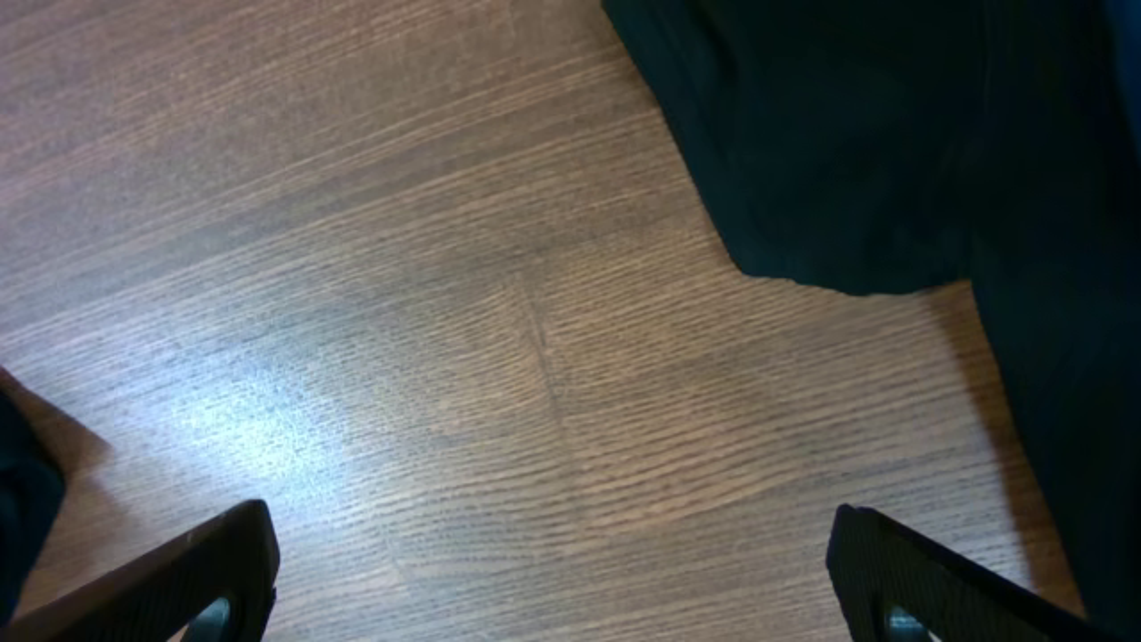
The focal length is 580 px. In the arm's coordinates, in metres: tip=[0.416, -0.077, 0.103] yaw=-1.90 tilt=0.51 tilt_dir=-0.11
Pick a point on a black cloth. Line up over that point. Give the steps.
Black cloth: at (901, 131)
Going straight down, the gripper lands at: (603, 437)
Gap right in the picture ≈ 0.095 m
Gap up in the picture ≈ 0.101 m
Picture right, in the arm's axes = (cos(yaw), sin(yaw)) = (cos(-1.90), sin(-1.90)) = (-0.323, -0.946)
Picture up, in the arm's axes = (-sin(yaw), cos(yaw)) = (0.946, -0.323)
Move = gap right × picture right + gap up × picture up = 0.095 × (-0.323, -0.946) + 0.101 × (0.946, -0.323) = (0.065, -0.122) m
Goal = tip + move = (0.416, -0.077) + (0.065, -0.122) = (0.481, -0.199) m
Distance to move = √(0.065² + (-0.122)²) = 0.138 m
Lined up before the move (within 0.02 m)? 0.138 ≥ 0.02, so no
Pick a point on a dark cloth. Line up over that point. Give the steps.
Dark cloth: at (29, 473)
Going straight down, the gripper lands at: (603, 437)
Gap right in the picture ≈ -0.241 m
Gap up in the picture ≈ -0.022 m
Picture right, in the arm's axes = (cos(yaw), sin(yaw)) = (cos(-1.90), sin(-1.90)) = (-0.323, -0.946)
Picture up, in the arm's axes = (-sin(yaw), cos(yaw)) = (0.946, -0.323)
Move = gap right × picture right + gap up × picture up = -0.241 × (-0.323, -0.946) + (-0.022) × (0.946, -0.323) = (0.057, 0.235) m
Goal = tip + move = (0.416, -0.077) + (0.057, 0.235) = (0.473, 0.158) m
Distance to move = √(0.057² + 0.235²) = 0.242 m
Lined up before the move (within 0.02 m)? 0.242 ≥ 0.02, so no
